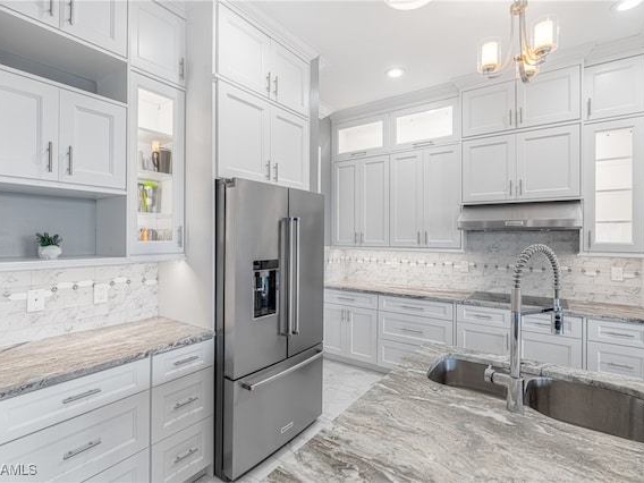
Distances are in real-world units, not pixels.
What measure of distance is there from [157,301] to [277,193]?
116 centimetres

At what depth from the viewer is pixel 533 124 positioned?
3.09 m

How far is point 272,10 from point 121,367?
2354 mm

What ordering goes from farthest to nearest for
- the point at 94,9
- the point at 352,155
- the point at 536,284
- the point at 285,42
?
the point at 352,155
the point at 536,284
the point at 285,42
the point at 94,9

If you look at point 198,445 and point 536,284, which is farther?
point 536,284

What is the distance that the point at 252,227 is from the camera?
2.13 meters

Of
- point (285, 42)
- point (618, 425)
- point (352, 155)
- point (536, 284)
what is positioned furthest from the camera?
point (352, 155)

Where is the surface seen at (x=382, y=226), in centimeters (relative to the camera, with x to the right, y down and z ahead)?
(69, -17, 397)

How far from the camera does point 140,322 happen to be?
234 centimetres

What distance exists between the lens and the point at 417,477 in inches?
33.3

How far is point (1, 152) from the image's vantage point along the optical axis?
1.54 metres

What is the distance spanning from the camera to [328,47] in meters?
2.82

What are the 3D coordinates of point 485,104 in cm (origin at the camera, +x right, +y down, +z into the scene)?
(155, -129, 332)

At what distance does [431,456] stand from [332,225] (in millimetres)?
3520

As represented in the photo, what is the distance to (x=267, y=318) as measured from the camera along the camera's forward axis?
2.23m

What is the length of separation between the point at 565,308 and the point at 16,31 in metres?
3.92

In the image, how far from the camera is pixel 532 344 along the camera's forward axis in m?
2.91

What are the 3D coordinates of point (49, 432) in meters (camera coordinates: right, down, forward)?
(-1.15, 0.81, 1.48)

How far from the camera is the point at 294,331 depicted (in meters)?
2.36

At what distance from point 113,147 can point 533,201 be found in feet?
10.6

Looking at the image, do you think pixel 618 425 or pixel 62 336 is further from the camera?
pixel 62 336

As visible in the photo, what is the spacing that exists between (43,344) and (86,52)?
159cm

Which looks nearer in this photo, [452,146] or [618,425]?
[618,425]
